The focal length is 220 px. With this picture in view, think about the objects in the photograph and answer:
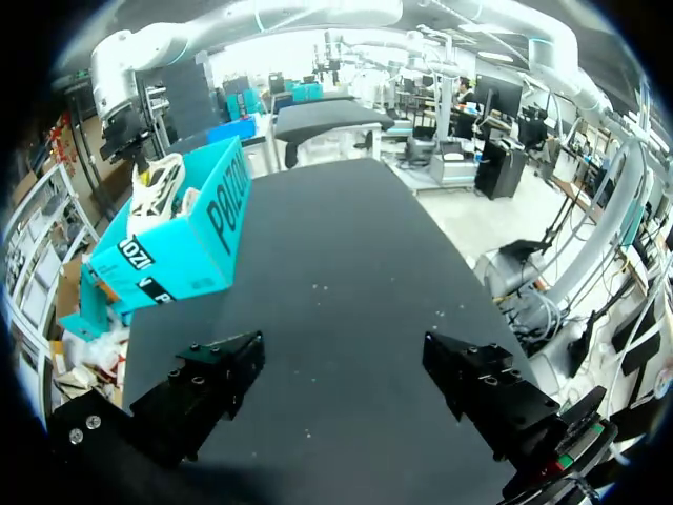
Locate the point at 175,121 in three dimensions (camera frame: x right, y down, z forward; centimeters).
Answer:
(-122.1, -99.8, 102.9)

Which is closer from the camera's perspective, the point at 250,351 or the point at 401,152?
the point at 250,351

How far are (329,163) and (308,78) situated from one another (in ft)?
14.273

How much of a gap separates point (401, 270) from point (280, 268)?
20.3 centimetres

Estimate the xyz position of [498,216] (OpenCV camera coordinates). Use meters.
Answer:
(1.417, -0.387, 1.636)

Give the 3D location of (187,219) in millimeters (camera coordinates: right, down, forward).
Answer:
(-202, -51, 235)

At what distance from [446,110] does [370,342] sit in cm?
220.3

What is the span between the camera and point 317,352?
271mm

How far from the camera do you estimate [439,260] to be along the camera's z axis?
0.366 metres

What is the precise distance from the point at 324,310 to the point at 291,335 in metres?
0.059

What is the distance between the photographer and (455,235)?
4.855 ft

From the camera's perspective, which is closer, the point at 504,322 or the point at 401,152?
the point at 504,322

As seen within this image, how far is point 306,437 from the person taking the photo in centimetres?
19.5

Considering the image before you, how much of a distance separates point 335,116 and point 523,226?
184.6cm

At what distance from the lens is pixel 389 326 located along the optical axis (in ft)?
0.953

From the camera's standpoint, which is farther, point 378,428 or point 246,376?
point 378,428

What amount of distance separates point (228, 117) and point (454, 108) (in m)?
2.164

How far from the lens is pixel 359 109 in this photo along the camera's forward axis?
1.351m

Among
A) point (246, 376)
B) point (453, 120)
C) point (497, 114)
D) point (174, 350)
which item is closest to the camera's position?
point (246, 376)

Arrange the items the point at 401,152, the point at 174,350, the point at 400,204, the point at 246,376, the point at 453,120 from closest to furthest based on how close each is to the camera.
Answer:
the point at 246,376 < the point at 174,350 < the point at 400,204 < the point at 453,120 < the point at 401,152

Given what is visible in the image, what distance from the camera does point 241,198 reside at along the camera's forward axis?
1.558 ft

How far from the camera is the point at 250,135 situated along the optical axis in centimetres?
111.6

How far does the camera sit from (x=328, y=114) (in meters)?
1.281
